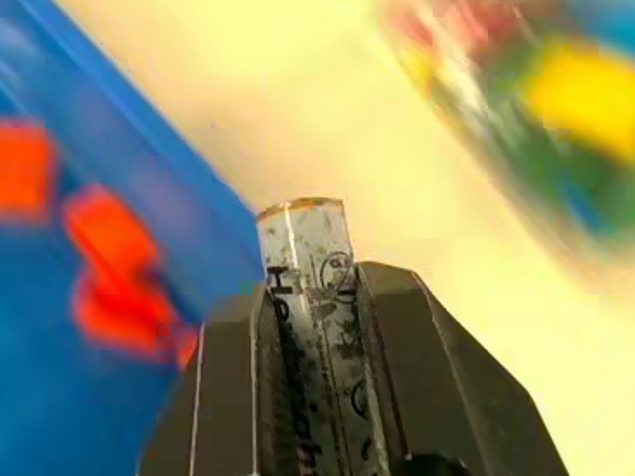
I'm trying to figure out how much farther back the spot at 381,77 is than the spot at 158,241. Any idea?
=> 108 mm
I'm trying to figure out how much farther back the spot at 118,328 is than the spot at 442,405. Any idea?
=> 169 mm
I'm trying to figure out how much farther back the spot at 85,317 is than the spot at 436,418. Any idea?
=> 168 mm
What depth would a depth sensor at the camera report for the spot at 263,421?
=> 68 mm
Measure the straight-line distance from the spot at 263,421 to the spot at 85,317.
=> 183 mm
how far is the spot at 118,328 from the spot at 442,405 in real life
=> 189 mm
